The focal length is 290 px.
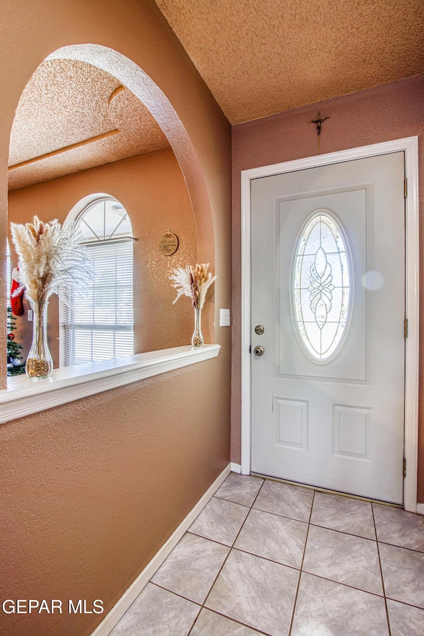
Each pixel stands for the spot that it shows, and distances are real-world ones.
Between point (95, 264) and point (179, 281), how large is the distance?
4.94 feet

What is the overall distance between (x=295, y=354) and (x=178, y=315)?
960 millimetres

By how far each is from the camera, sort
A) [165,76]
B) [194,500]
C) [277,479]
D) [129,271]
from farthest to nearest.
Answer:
1. [129,271]
2. [277,479]
3. [194,500]
4. [165,76]

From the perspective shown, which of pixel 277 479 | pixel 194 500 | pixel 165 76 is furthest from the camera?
pixel 277 479

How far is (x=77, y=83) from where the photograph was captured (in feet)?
5.82

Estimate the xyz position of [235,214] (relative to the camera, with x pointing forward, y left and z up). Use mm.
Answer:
(2229, -178, 784)

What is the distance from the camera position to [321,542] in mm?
1548

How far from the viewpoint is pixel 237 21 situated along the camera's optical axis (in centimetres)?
144

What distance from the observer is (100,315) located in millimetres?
2977

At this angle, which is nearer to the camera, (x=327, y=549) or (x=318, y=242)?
(x=327, y=549)

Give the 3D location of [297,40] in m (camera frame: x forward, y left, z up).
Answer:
(1.54, -0.45, 1.45)

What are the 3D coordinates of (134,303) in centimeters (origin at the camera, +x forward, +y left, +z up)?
(263, 70, 13)

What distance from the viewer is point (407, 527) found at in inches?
65.3

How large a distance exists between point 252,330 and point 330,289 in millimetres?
603

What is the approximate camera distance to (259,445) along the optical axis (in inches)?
85.7

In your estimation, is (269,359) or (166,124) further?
(269,359)

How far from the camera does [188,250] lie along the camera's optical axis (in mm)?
2375

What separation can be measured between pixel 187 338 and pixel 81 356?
4.72 ft

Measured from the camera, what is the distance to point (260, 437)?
218cm

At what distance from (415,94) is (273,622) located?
109 inches

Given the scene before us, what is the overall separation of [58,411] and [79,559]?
528mm

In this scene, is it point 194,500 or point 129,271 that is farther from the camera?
point 129,271

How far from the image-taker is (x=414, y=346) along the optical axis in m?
1.77
